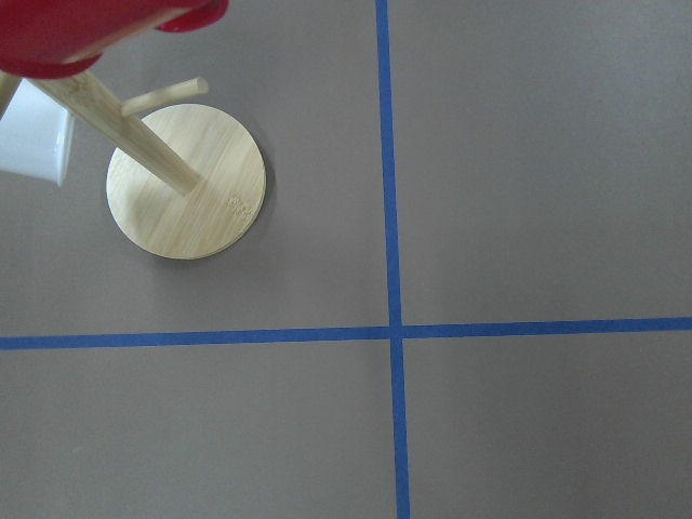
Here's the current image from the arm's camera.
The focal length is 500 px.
3D distance between the point at 318,354 and the point at 546,80 = 29.1 centimetres
depth reading for the point at 579,119 = 41.0 centimetres
sensor-to-point at 546,80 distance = 41.4 centimetres
the point at 52,268 ↔ the point at 562,480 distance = 43.4 centimetres
the point at 143,68 z-depth = 42.5 centimetres
the point at 562,480 camera distance = 37.9 centimetres
